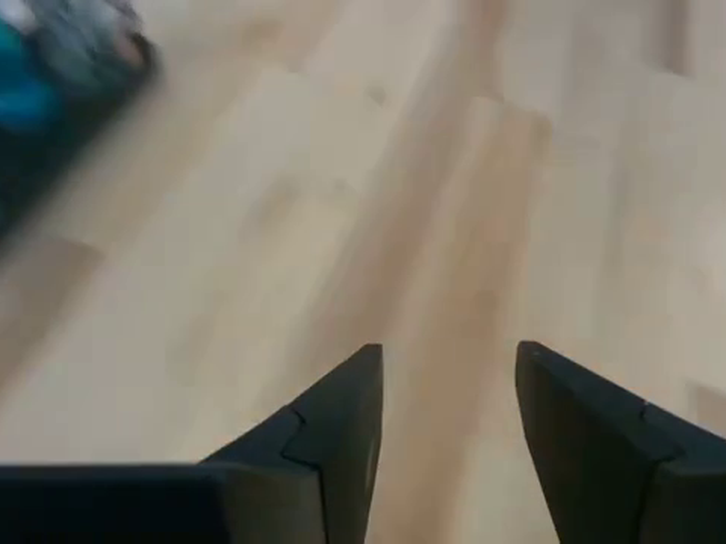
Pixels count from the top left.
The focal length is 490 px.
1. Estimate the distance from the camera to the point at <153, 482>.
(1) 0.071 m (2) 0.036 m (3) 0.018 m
2
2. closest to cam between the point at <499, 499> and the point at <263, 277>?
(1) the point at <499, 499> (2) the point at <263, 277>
1
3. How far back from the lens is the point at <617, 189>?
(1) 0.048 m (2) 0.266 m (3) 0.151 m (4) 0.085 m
2
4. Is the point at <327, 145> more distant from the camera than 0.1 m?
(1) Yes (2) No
1
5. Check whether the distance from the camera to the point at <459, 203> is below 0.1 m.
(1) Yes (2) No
2
